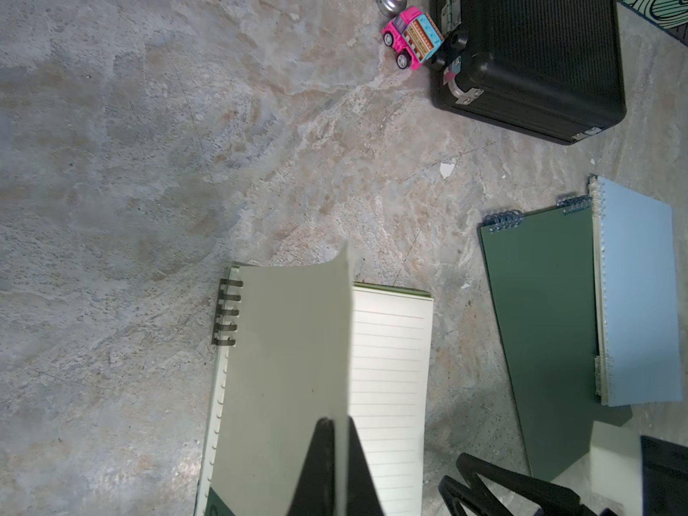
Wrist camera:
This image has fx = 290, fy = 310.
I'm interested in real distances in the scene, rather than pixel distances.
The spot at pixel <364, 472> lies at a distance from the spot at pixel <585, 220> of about forty-three centimetres.
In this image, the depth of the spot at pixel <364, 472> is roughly seven centimetres.
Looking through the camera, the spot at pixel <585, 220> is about thirty-seven centimetres away.
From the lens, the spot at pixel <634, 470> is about fifteen centimetres away.
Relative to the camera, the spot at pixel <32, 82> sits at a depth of eighteen centimetres.
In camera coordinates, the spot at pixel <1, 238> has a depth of seventeen centimetres.
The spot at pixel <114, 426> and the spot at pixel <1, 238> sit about thirteen centimetres from each other.
